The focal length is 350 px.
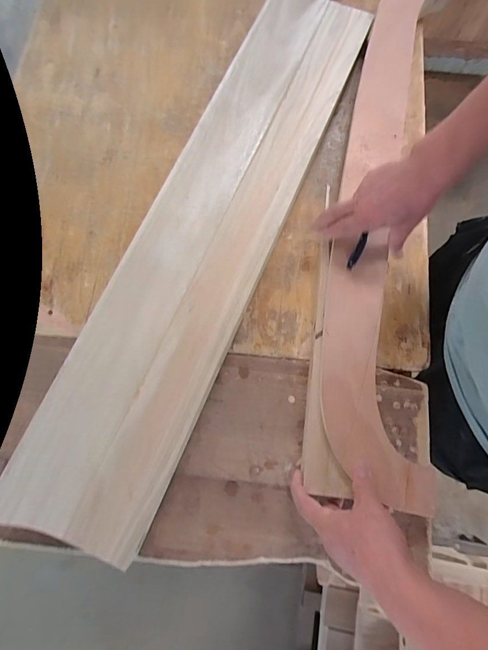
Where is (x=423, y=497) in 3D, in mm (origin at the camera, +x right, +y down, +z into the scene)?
(219, 204, 447)

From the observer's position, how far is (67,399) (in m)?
0.465

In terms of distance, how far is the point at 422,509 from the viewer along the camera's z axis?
1.457 ft

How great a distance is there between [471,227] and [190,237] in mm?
414

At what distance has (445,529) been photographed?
3.797 feet

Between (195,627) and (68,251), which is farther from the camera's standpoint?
(195,627)

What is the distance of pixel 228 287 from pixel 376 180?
240 millimetres

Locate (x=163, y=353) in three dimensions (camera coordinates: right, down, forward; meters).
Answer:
(-0.107, 0.033, 0.495)

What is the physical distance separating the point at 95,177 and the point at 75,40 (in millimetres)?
312

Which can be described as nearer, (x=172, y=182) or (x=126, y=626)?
(x=172, y=182)

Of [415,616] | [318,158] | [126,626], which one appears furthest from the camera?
[126,626]

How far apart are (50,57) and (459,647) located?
97.3 centimetres

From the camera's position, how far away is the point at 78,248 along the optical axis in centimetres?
57.4

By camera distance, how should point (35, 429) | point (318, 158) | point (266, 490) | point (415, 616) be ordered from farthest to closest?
point (318, 158) > point (266, 490) > point (35, 429) > point (415, 616)

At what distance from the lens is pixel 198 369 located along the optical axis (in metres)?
0.494

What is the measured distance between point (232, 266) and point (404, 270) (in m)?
0.273

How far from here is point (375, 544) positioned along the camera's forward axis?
0.364 meters

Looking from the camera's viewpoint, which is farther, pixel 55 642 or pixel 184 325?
pixel 55 642

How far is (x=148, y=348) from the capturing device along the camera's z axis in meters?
0.492

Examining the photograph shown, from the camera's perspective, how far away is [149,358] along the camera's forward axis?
1.616 feet

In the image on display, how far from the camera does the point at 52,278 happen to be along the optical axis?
0.572 m

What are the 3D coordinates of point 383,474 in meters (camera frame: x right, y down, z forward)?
(0.170, 0.176, 0.445)

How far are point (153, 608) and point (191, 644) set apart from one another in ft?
0.478
